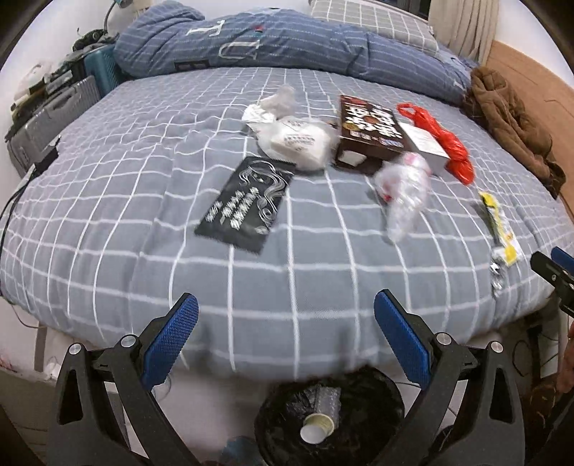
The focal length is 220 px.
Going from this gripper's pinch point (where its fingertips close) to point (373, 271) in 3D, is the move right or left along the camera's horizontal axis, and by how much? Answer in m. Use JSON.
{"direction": "right", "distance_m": 0.072}

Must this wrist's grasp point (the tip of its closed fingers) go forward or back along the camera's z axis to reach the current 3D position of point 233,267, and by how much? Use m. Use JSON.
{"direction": "forward", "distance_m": 0.032}

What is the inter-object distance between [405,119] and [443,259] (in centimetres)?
39.1

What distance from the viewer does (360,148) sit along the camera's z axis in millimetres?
222

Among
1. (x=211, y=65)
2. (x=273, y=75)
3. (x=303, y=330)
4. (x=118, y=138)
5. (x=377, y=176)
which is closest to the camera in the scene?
(x=303, y=330)

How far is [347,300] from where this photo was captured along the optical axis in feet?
0.515

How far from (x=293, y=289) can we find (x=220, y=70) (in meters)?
0.825

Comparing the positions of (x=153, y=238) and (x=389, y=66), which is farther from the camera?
(x=389, y=66)

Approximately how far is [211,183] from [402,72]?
86.6cm

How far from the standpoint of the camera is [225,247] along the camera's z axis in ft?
0.560

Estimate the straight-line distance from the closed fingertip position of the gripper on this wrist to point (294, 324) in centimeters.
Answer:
3.7

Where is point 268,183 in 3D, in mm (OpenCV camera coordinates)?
(-17, -52, 216)

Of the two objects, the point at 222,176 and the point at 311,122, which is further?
the point at 311,122

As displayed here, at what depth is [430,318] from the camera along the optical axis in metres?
0.154

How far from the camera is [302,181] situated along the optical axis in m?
0.233

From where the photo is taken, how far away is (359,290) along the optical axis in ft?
0.524

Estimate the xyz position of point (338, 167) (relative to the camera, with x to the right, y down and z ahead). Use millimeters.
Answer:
(65, -83, 254)

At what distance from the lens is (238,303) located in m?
0.153

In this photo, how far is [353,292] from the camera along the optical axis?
15.9 centimetres

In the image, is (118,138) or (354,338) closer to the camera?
(354,338)

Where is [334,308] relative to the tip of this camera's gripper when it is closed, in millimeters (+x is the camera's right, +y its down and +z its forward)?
(37, 19, 25)

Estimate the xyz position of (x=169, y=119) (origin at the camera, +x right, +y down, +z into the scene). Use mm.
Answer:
(-206, -206, 314)

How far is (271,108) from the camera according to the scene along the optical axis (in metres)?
0.289

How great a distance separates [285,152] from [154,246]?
0.166 meters

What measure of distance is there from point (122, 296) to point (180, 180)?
0.135m

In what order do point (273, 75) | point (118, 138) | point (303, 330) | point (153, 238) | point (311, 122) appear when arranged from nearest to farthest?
point (303, 330) < point (153, 238) < point (311, 122) < point (118, 138) < point (273, 75)

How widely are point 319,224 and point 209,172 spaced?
0.130 meters
